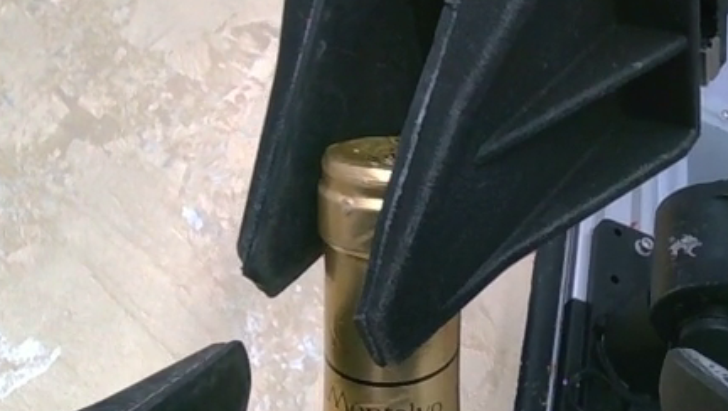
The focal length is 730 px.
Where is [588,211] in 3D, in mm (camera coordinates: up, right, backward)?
(-1, 44, -137)

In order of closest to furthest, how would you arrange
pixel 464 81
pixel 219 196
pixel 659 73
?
pixel 464 81
pixel 659 73
pixel 219 196

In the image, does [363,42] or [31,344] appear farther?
[31,344]

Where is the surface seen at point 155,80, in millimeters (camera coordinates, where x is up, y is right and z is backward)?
(75, -122, -471)

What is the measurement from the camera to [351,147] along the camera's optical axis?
5.67 inches

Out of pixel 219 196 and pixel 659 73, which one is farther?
pixel 219 196

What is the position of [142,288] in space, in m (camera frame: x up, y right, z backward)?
(-0.044, -0.111, -0.396)

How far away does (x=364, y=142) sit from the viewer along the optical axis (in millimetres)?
147

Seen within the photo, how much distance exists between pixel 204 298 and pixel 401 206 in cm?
30.0

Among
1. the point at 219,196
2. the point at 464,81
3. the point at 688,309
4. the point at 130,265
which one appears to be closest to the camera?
the point at 464,81

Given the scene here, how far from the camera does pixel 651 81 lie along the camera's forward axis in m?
0.14

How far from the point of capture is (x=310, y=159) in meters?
0.14

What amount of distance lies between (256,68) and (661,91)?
385 mm

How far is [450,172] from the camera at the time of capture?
119mm

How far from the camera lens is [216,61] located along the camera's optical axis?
19.35 inches

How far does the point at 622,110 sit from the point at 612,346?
316 mm

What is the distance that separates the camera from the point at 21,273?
385mm

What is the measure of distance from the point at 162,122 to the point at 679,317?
0.31 meters

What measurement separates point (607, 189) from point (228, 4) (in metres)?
0.43

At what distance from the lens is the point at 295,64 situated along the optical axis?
14.1 cm

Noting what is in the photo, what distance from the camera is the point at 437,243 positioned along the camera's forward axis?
12.1 centimetres

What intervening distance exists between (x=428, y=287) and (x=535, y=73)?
42 millimetres

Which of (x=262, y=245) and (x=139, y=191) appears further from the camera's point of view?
(x=139, y=191)
